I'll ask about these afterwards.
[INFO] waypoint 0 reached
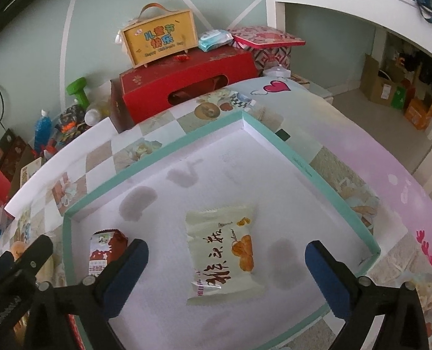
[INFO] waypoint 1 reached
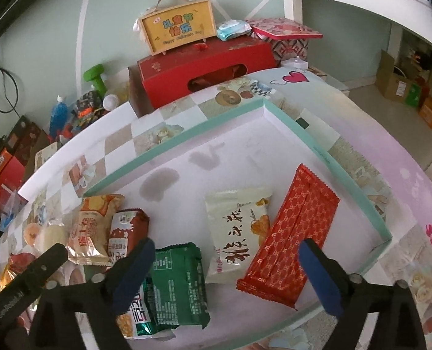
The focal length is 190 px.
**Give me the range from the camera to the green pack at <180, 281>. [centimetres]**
~13.7 centimeters

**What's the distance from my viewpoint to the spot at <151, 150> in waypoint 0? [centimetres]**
~27.1 centimeters

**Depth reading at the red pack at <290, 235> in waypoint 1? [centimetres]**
~13.6 centimeters

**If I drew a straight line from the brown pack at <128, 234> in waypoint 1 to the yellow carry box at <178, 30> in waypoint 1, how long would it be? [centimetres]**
~52.4 centimeters

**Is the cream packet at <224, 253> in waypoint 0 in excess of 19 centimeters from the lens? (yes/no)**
no

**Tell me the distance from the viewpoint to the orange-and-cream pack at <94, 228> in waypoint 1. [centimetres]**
~16.4 centimeters

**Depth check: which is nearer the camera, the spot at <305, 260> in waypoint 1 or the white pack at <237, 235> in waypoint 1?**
the spot at <305, 260> in waypoint 1

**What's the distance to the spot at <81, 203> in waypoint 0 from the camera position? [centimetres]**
~20.7 centimeters

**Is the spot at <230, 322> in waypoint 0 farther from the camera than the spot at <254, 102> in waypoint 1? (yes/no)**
no

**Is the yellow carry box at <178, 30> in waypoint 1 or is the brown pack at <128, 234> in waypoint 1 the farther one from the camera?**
the yellow carry box

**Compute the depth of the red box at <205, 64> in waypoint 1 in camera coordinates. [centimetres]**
~37.9 centimeters

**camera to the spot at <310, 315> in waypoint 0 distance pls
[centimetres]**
~11.2 centimeters

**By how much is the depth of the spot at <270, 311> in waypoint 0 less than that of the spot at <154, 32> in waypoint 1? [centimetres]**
26.3 centimeters

